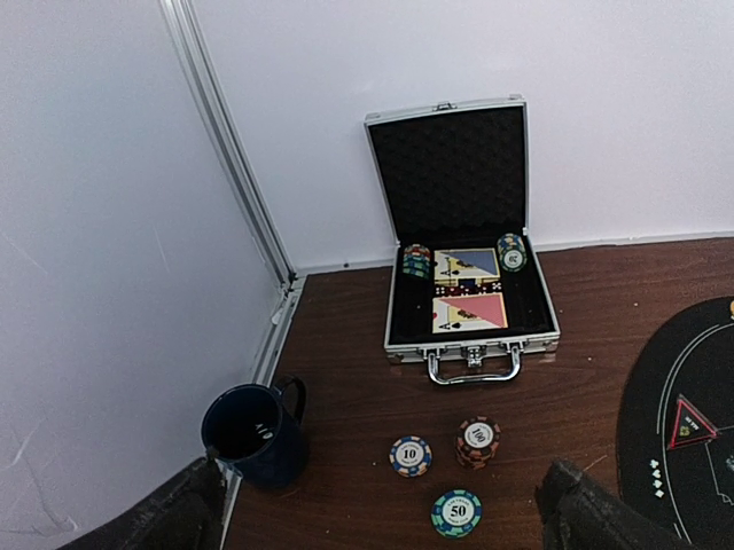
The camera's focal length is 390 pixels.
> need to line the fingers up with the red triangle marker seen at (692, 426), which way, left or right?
Confirmed: right.
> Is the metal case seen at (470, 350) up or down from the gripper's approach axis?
Move the gripper down.
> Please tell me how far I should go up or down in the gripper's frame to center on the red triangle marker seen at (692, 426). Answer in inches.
It's 6.7 in down.
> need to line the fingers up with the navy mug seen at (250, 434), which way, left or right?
Confirmed: left.
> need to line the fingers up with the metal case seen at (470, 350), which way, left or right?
Confirmed: right.
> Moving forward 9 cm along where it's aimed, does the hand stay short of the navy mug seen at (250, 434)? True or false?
true
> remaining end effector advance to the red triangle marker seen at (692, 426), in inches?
Approximately 5.9 in.
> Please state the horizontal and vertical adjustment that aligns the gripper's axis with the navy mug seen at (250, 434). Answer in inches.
Move 5.6 in left and 8.8 in down.
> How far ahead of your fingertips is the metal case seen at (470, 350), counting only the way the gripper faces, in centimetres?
Around 29.3 cm to go.
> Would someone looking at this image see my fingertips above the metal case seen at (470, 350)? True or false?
False.
